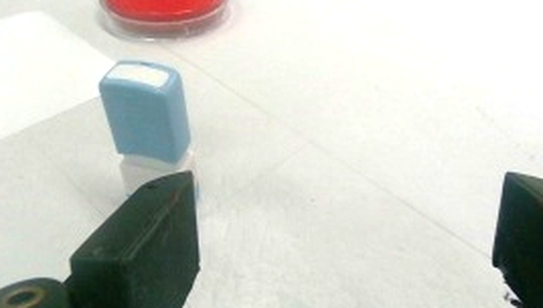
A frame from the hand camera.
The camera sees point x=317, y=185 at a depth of 19.0 centimetres.
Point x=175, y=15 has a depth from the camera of 26.7 centimetres.
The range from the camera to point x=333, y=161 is 20.1 centimetres.
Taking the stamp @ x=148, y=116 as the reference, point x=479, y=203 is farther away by 4.0 centimetres.
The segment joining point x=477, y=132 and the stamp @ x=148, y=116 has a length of 16.1 centimetres.
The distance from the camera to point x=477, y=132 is 21.7 centimetres.
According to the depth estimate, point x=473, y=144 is 21.0 centimetres from the camera.
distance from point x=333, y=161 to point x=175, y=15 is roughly 13.6 centimetres
